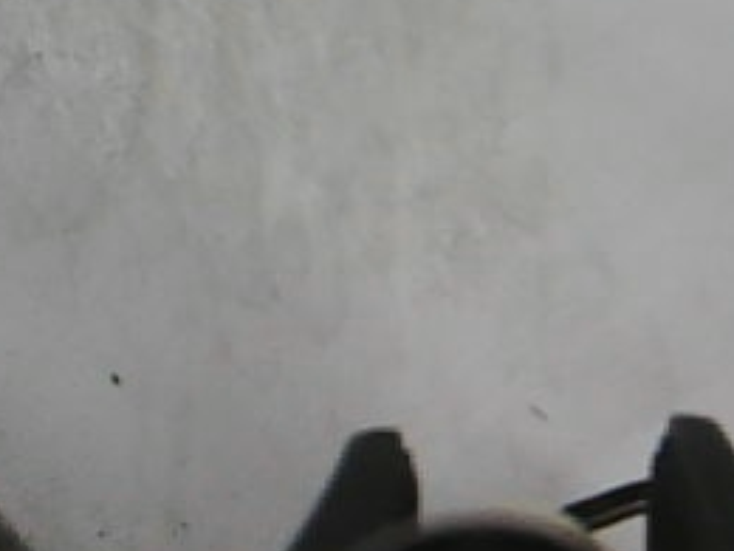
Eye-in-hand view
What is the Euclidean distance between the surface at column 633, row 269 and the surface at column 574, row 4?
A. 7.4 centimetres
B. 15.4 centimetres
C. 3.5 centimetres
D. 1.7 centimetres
C
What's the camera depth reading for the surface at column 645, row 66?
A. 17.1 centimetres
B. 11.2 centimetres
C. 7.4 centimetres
A
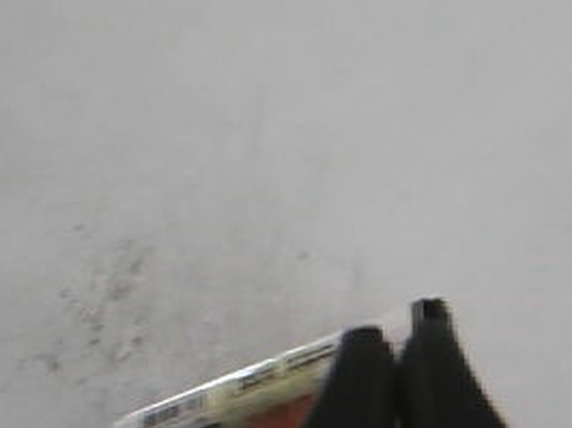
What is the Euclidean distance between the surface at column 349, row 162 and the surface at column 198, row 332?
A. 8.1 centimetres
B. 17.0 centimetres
A
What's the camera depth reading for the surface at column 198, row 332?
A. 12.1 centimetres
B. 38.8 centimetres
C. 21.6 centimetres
B
